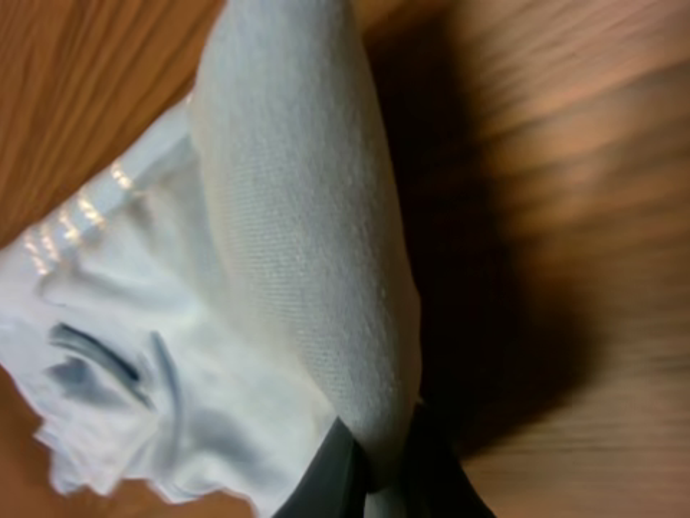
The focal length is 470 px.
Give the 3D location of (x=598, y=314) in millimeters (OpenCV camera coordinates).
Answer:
(68, 15, 119)

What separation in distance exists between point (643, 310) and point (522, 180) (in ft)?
0.148

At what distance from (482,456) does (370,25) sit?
0.477 feet

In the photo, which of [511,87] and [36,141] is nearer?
[511,87]

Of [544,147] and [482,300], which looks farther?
[482,300]

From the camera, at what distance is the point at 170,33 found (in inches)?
6.75

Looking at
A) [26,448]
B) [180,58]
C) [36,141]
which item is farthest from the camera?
[26,448]

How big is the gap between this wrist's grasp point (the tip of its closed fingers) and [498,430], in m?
0.078

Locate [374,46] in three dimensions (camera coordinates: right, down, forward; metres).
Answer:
(0.008, -0.059, 0.128)

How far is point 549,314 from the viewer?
0.419ft

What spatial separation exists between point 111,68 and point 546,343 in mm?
197

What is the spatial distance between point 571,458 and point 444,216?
0.087 meters

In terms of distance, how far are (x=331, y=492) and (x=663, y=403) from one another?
0.106 meters

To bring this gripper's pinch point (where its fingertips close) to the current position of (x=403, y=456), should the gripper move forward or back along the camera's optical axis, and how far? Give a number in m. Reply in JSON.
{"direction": "back", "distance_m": 0.023}

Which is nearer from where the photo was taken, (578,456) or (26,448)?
(578,456)

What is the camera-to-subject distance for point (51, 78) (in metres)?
0.227

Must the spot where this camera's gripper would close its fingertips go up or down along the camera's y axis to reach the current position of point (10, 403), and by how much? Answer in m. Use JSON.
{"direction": "down", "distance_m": 0.115}

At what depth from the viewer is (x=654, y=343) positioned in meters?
0.114

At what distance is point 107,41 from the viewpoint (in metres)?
0.194

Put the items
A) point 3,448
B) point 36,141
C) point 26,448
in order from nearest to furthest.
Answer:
point 36,141 < point 26,448 < point 3,448

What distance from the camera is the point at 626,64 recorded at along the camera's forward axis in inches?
3.75

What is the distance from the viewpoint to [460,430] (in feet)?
0.538

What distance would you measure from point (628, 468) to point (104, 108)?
24.3 cm

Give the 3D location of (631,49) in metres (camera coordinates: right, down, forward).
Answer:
(0.061, -0.045, 0.094)

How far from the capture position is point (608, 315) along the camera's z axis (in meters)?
0.118

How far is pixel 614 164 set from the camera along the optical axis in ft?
0.341

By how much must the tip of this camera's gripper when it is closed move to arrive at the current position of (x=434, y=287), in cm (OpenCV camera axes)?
(2.1, -2.6, 5.2)
